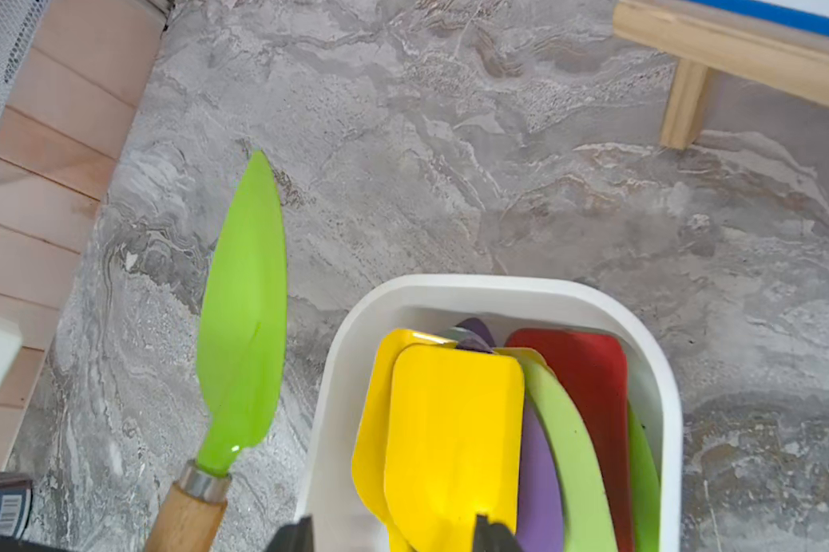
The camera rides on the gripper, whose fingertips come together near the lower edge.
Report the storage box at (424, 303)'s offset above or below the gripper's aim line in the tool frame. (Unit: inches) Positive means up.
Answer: -2.5
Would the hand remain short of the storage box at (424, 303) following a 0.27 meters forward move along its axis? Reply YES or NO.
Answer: NO
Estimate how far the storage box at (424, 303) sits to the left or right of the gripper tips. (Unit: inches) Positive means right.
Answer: 0.5
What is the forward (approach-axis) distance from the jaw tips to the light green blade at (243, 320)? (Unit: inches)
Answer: 3.9
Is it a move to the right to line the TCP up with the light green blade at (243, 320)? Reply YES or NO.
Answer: NO
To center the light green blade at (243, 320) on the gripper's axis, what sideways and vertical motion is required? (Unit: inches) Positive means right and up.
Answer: (-2.2, -0.8)
